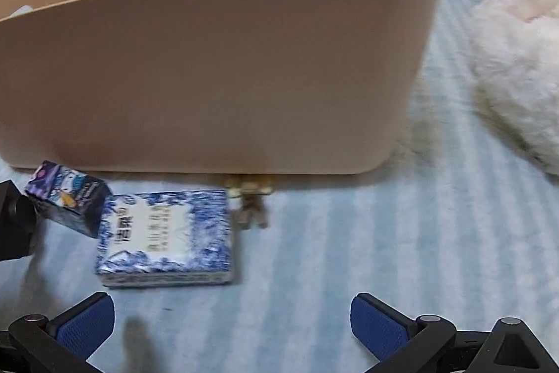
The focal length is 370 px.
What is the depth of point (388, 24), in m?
0.121
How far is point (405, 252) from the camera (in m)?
0.176
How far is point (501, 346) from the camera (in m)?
0.068
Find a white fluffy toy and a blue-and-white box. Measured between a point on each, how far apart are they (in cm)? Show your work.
White fluffy toy: pixel (546, 100), depth ≈ 16.8 cm
Blue-and-white box: pixel (169, 237), depth ≈ 16.7 cm
Difference in the image plane ≈ 24.3 cm
Depth difference = 16.8 − 16.7 = 0.1 cm
Distance = √(difference in the image plane² + depth difference²) = √(24.3² + 0.1²) = 24.3 cm
